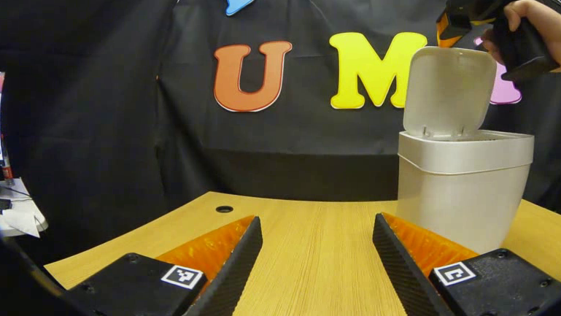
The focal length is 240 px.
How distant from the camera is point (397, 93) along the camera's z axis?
62.9 centimetres

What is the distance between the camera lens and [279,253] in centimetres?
43.9

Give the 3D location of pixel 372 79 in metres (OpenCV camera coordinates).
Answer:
(0.283, -0.273, 0.645)

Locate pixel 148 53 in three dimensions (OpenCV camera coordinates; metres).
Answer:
(-0.546, -0.426, 0.729)

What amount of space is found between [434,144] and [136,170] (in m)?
0.898

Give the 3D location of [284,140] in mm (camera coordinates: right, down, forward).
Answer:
(11, -62, 738)

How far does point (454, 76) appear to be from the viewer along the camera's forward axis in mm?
300

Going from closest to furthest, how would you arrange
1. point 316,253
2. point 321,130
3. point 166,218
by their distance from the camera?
1. point 316,253
2. point 166,218
3. point 321,130

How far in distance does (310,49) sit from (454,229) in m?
0.710

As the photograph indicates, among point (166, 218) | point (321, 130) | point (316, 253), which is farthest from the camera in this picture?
point (321, 130)

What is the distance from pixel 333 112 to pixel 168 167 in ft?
2.147

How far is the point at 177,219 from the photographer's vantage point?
572mm

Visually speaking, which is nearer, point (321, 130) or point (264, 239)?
point (264, 239)

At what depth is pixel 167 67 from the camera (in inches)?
31.00

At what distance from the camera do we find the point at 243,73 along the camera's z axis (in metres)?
0.749

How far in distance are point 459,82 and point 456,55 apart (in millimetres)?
60

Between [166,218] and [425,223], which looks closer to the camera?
[425,223]

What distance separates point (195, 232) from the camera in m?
0.511

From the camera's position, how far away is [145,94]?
760 mm

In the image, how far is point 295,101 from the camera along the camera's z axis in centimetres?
72.4

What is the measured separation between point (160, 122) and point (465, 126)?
952 mm

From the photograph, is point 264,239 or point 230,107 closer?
point 264,239

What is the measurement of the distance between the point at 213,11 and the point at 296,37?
1.288 ft
